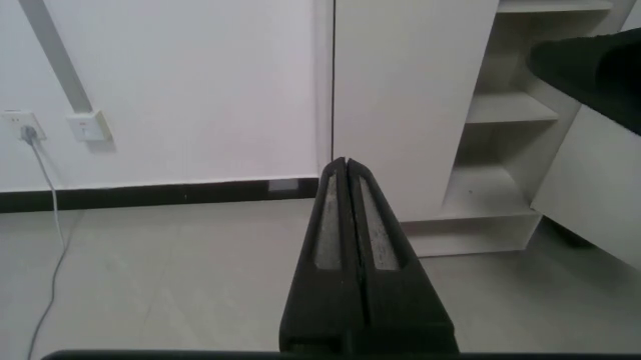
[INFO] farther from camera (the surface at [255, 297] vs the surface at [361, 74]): surface at [255, 297]
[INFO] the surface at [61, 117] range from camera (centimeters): 69.2
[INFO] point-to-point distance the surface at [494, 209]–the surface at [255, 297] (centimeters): 52.6
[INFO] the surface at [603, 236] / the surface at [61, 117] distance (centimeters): 108.1
